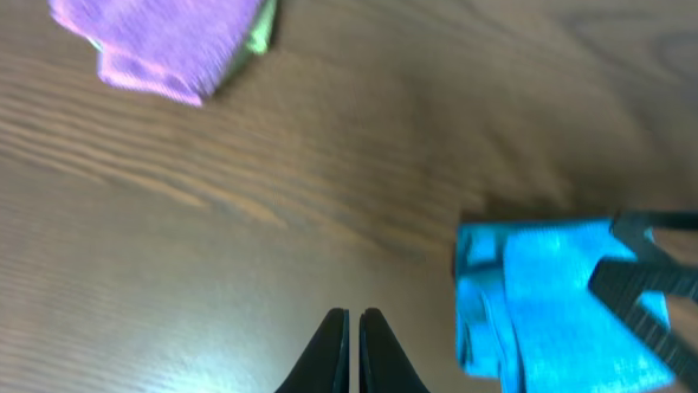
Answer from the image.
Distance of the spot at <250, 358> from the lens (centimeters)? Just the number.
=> 26.7
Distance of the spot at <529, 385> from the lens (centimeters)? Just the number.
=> 23.9
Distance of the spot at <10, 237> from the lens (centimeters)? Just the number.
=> 26.9
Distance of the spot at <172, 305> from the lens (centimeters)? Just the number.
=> 26.9
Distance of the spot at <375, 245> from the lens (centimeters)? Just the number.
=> 29.2
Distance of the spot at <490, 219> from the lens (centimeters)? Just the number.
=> 30.6
